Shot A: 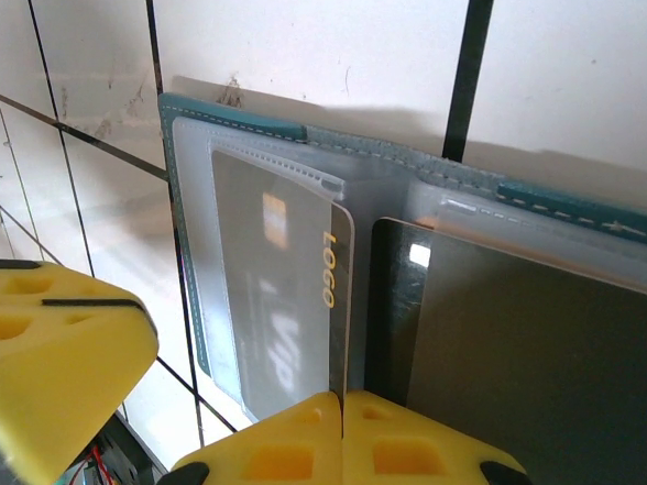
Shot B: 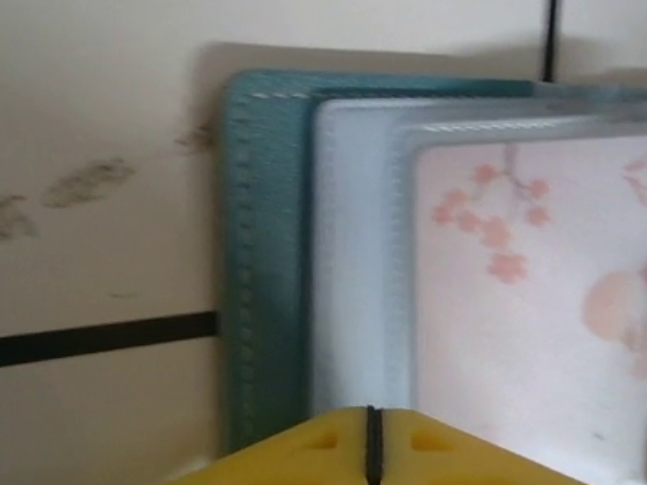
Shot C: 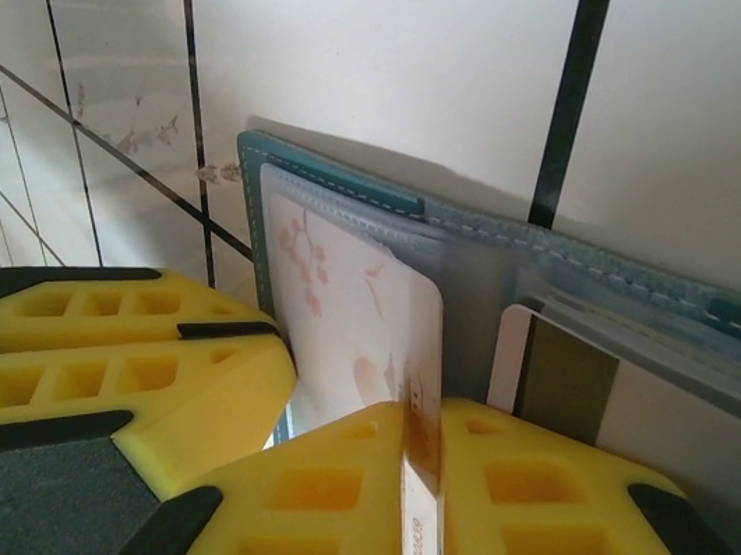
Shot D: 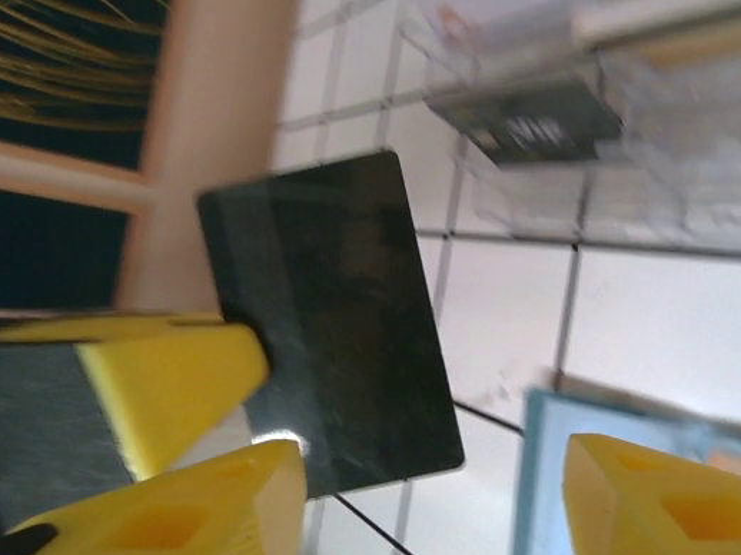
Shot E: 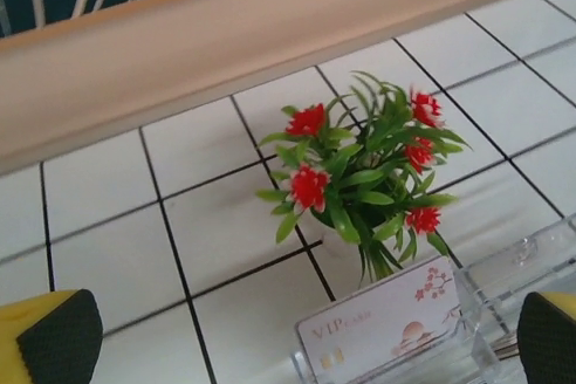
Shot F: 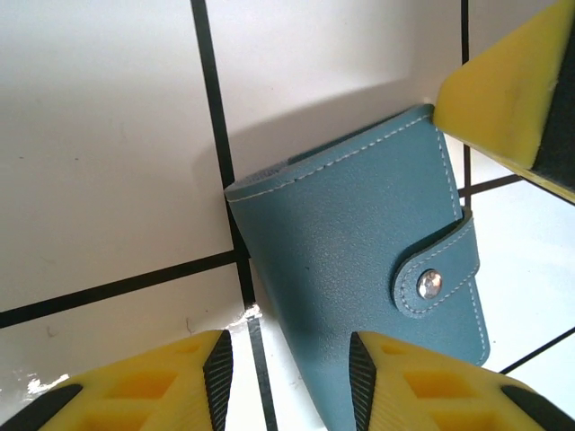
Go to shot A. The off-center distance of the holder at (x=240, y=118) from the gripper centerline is 24 millimeters to the left.
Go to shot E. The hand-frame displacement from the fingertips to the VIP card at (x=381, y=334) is 39 millimeters to the right, 121 millimeters down and 101 millimeters forward.
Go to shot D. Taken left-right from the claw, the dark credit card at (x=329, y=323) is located 26 millimeters to the left.
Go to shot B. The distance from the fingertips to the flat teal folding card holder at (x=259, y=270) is 30 millimeters.
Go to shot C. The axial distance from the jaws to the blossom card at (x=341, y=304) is 23 millimeters.
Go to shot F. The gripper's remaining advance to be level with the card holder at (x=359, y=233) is 20 millimeters.
